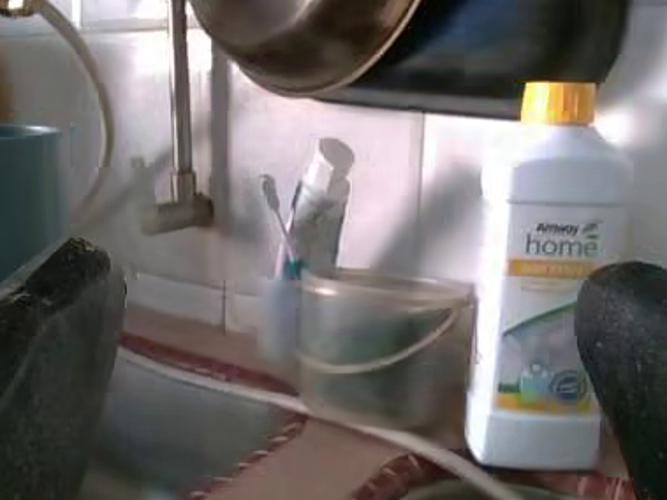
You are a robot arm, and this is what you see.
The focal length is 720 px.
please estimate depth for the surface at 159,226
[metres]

Maybe 0.595 m.

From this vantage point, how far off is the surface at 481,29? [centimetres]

I'd say 43.6 cm.

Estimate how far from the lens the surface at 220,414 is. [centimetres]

I'd say 54.8 cm.

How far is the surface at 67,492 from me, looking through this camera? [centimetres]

Roughly 7.8 cm.

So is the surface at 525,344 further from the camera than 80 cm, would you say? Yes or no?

no

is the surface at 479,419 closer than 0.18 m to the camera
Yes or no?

no

